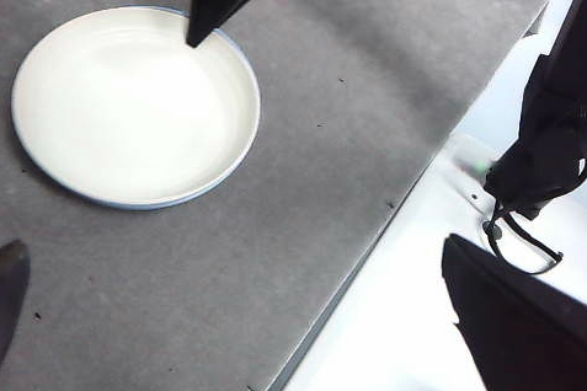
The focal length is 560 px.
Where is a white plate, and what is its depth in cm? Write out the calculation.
Position in the image: (139, 118)
Opposite edges: (12, 108), (259, 108)
Apparent span = 259 − 12 = 247 px
Physical span ≈ 22.3 cm
Depth = focal length × physical span / apparent span = 560 × 22.3 / 247 = 50.6 cm
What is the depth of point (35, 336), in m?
0.384
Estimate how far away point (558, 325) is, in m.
0.083
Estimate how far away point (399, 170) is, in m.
0.567
